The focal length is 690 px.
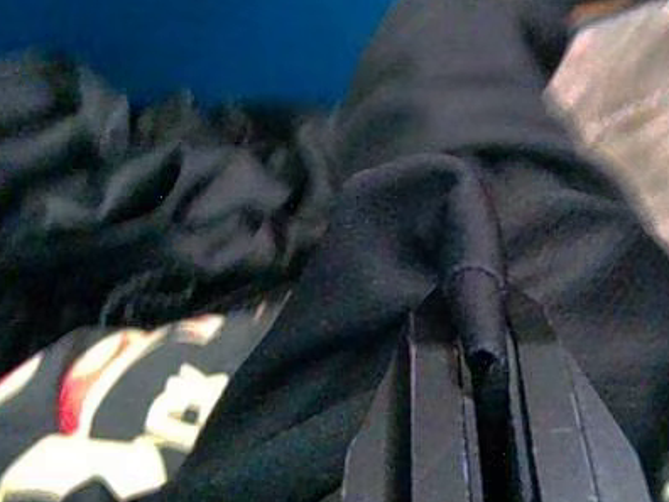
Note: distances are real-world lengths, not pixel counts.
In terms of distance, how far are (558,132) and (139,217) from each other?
16.0 cm

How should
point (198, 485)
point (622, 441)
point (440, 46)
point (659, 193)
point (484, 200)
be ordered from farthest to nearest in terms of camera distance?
point (659, 193)
point (440, 46)
point (198, 485)
point (484, 200)
point (622, 441)

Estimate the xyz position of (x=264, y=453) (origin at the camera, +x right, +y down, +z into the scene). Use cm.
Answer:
(-1.3, 3.9, 13.6)

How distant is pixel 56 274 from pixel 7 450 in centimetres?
7.6

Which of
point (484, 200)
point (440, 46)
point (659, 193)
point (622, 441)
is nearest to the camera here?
point (622, 441)

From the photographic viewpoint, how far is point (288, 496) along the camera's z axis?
13.0 cm

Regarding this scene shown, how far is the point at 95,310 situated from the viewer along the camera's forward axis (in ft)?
0.854

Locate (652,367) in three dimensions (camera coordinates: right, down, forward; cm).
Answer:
(5.2, 1.9, 10.8)

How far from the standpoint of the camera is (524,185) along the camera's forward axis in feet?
0.444

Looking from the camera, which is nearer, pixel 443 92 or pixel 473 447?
pixel 473 447

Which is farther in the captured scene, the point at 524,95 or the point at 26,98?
the point at 26,98

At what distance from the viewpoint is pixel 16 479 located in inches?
7.73

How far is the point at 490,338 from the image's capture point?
88 mm

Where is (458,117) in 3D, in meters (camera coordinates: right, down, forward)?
(0.028, -0.030, 0.150)

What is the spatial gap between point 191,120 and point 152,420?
14.3 cm

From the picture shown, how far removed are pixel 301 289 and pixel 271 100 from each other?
17.8cm

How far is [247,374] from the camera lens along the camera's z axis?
14.3cm

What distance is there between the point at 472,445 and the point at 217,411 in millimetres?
88

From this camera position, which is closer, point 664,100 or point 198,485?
point 198,485

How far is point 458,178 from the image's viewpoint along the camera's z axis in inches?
4.90

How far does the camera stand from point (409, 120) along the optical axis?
0.159m

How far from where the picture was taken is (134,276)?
0.252m

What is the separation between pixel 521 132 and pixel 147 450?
13.5 cm
